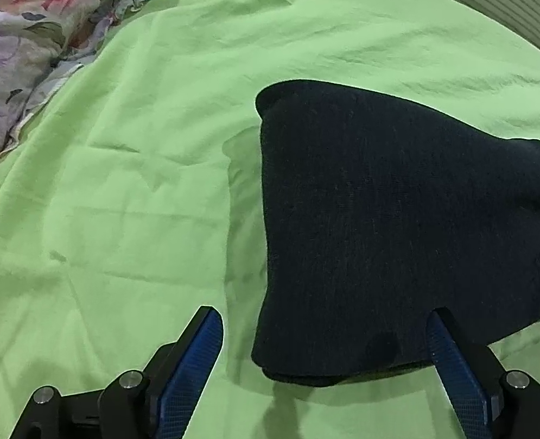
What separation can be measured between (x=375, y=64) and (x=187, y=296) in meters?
0.263

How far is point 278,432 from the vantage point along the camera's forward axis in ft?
0.585

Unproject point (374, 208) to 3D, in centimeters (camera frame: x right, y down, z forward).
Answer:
(5.0, -0.5, 15.5)

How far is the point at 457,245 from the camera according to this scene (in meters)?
0.158

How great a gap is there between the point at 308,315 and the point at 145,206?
0.140m

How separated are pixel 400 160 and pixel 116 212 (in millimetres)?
187

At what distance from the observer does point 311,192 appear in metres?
0.160

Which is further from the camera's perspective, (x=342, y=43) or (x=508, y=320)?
(x=342, y=43)

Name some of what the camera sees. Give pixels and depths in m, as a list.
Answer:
- green bed sheet [114,206]: 0.220 m
- dark navy pants [407,233]: 0.154 m

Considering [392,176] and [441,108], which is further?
[441,108]

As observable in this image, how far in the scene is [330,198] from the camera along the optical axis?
0.157m

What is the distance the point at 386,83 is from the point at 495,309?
0.221 metres

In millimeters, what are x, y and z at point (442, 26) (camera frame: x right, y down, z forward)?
(188, -225, 297)

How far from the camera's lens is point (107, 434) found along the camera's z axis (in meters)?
0.057

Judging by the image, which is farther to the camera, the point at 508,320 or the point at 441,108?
the point at 441,108

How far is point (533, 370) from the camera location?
0.189 m

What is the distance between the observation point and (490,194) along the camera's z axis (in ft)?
0.524

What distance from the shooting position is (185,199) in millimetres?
230
